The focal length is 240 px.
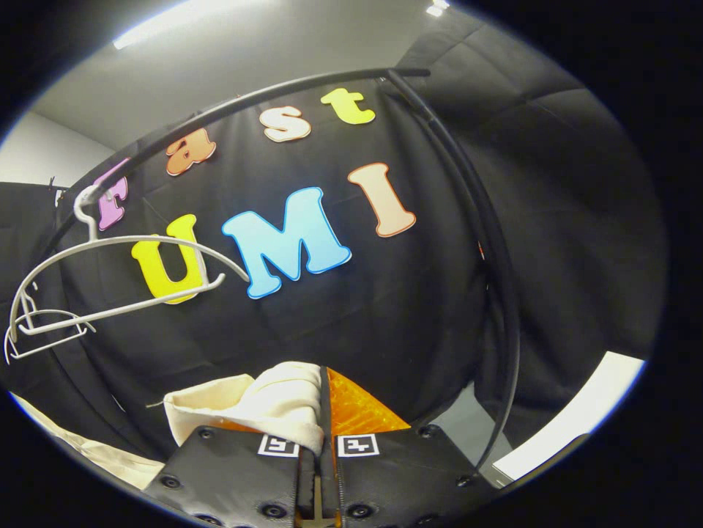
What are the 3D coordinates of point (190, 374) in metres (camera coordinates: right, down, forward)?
(-0.559, 0.454, 0.599)

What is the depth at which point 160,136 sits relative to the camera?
59.6 cm

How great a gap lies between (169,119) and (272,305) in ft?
3.501

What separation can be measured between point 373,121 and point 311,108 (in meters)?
0.270

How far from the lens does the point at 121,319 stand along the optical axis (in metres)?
0.516

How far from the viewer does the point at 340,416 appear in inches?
3.40

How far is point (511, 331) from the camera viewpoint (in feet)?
2.451

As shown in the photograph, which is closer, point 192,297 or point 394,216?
point 192,297

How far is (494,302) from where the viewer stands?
2.848 ft

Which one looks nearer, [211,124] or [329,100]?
[211,124]

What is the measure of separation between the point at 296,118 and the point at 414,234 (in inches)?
27.90

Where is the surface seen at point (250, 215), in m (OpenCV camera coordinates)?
(-0.324, -0.180, 0.691)

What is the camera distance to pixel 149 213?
1.962ft

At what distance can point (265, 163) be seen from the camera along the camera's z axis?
71.8 cm

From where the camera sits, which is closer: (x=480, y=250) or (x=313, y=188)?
(x=313, y=188)

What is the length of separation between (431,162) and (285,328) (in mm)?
908

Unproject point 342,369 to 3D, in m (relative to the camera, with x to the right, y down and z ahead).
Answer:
(-0.022, 0.439, 0.783)

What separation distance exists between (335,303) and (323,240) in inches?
9.47

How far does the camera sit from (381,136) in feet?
2.758

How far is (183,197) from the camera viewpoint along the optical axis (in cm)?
63.7

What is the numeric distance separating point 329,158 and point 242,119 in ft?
1.378
